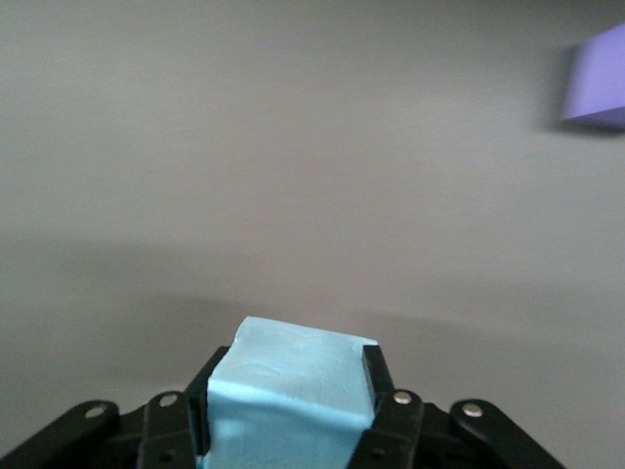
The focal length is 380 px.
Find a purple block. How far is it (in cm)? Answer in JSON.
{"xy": [596, 100], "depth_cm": 27.6}
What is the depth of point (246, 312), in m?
0.317
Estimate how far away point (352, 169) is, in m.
0.303
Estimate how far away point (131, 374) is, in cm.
32.1
